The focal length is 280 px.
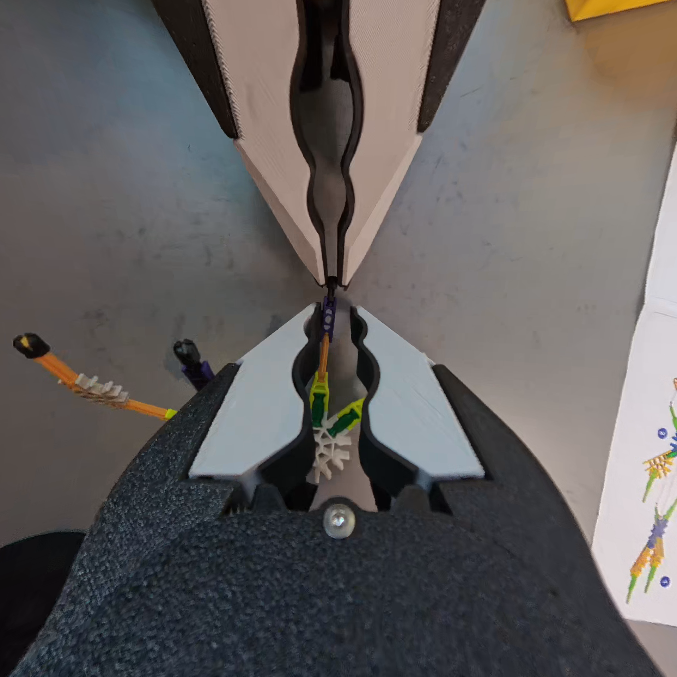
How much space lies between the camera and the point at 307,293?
0.506ft

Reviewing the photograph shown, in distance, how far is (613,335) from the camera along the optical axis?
17.2 cm

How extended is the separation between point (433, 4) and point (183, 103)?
13.2cm

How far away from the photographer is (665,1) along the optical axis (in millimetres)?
176

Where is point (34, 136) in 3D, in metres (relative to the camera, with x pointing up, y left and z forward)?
(0.100, 0.150, 0.140)

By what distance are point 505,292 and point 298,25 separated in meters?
0.152

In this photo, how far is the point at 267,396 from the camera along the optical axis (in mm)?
83

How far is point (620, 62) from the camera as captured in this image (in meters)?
0.173

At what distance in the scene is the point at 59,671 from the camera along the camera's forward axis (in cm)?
3.7

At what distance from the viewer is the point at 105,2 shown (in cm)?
14.3

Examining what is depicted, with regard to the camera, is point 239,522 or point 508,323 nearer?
point 239,522

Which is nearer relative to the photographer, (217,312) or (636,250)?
(217,312)

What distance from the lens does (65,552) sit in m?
0.130

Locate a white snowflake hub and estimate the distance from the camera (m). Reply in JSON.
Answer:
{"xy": [329, 454], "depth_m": 0.144}

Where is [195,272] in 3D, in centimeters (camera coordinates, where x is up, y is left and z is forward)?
(3.4, 7.5, 14.8)

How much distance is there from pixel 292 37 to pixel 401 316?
0.118m

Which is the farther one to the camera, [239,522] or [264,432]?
[264,432]

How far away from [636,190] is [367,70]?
0.647 feet
